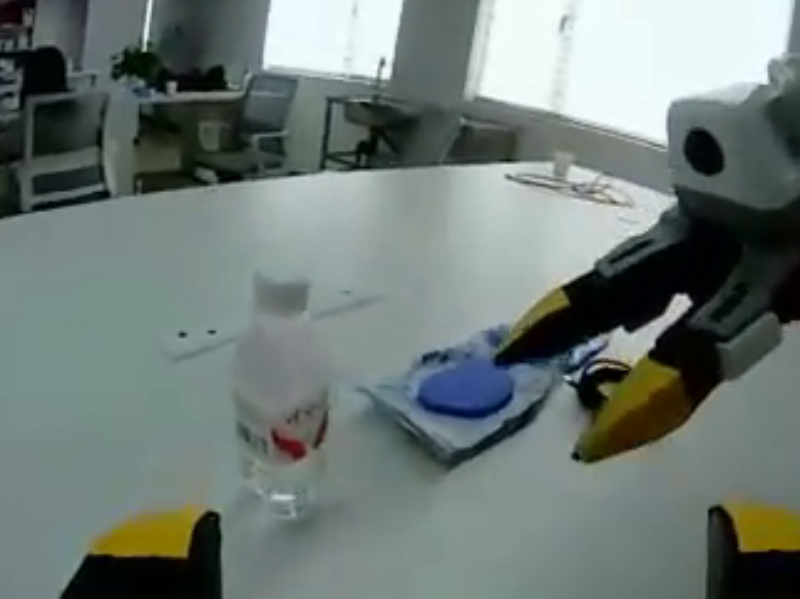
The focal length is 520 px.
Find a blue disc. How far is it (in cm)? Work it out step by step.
Pixel: (475, 388)
Edge pixels: (418, 387), (513, 387)
Size in the image = 513 − 418 = 95 px
Real size ≈ 9.2 cm
Depth = focal length × real size / size in the image = 520 × 9.2 / 95 = 50.4 cm
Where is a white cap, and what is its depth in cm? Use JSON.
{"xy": [277, 292], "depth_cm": 26.5}
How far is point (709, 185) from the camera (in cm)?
22.2
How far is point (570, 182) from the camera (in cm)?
176.1
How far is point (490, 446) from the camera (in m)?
0.440
